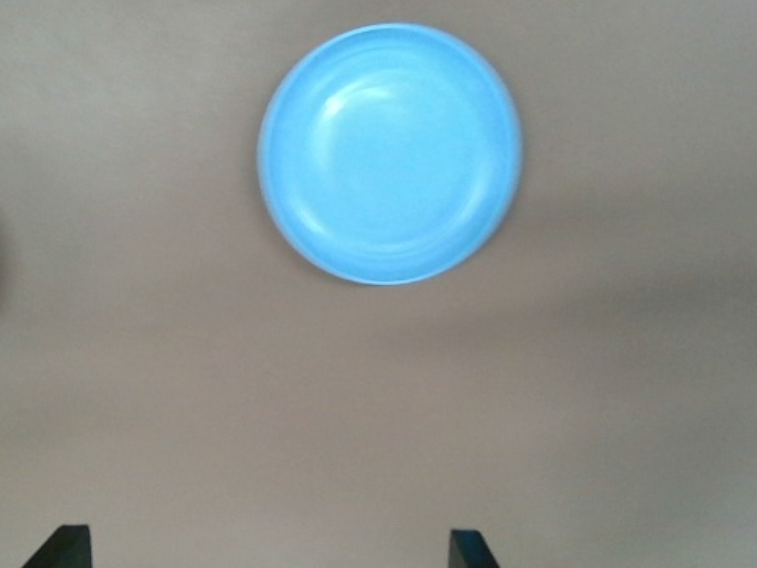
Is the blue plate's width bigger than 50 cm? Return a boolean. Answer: false
